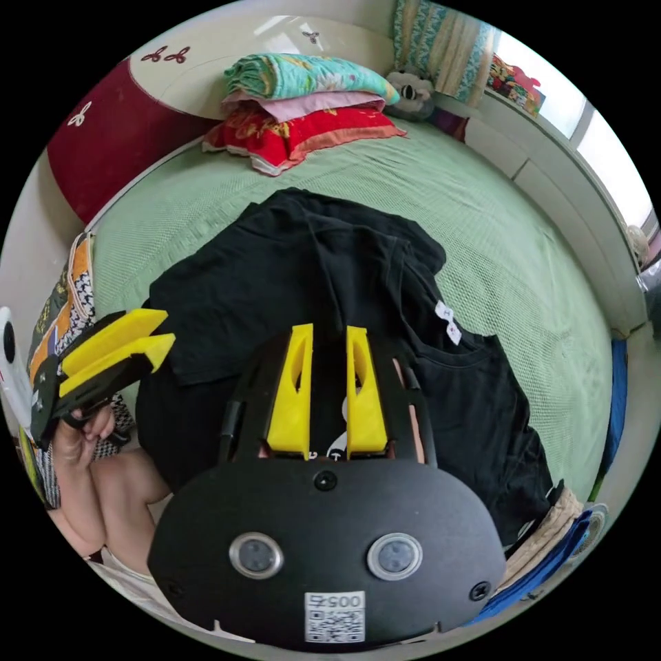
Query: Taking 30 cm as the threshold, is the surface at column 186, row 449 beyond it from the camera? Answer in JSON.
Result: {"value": false}
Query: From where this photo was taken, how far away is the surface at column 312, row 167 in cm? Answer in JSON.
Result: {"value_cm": 36.8}
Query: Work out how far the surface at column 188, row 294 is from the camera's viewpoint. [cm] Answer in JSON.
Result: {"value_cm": 19.6}
